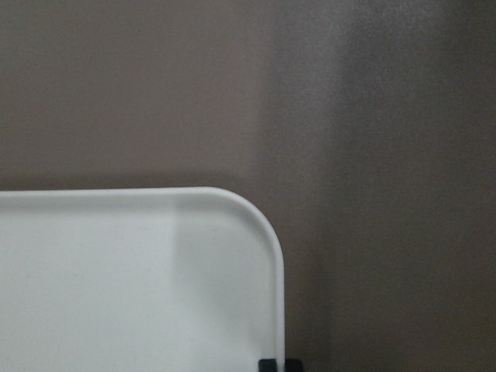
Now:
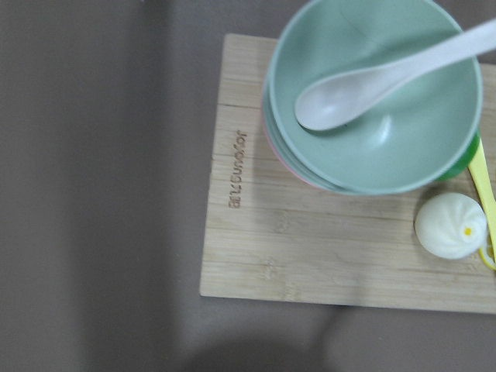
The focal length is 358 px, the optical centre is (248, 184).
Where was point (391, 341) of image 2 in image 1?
out of view
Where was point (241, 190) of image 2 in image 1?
out of view
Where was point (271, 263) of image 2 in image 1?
out of view
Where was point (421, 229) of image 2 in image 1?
out of view
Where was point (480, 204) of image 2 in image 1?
out of view
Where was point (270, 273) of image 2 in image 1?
out of view
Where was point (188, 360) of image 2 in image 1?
out of view
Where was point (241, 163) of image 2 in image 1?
out of view
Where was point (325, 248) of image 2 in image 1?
out of view
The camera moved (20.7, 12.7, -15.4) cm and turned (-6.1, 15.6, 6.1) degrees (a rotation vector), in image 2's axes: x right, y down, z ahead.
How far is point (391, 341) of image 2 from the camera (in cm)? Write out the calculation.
In image 1: out of view, so can't triangulate
Depth by eye ≈ 36.1 cm
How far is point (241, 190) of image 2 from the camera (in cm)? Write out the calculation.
In image 1: out of view, so can't triangulate
Depth by eye ≈ 32.5 cm
